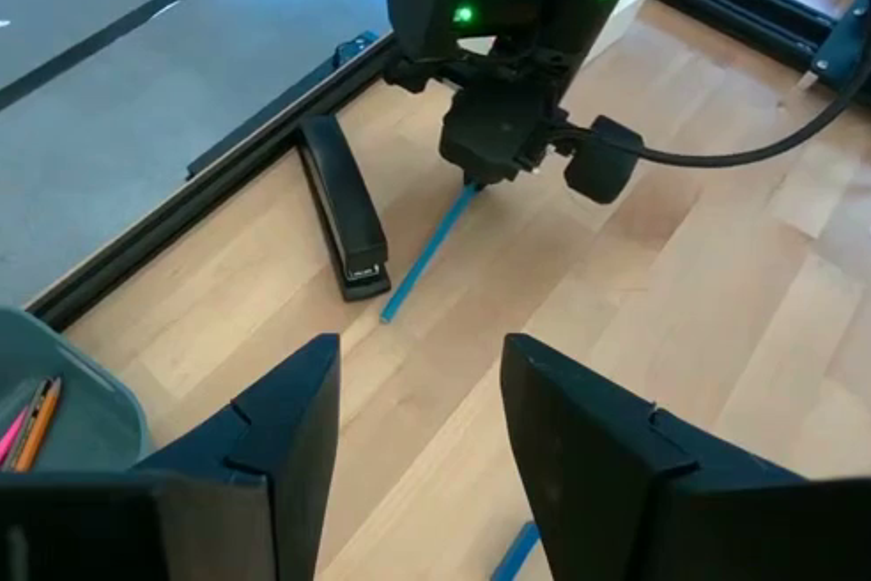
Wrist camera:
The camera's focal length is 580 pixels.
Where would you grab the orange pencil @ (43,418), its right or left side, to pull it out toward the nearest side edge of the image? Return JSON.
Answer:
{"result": "left"}
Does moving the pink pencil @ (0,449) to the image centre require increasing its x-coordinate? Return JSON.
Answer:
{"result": "yes"}
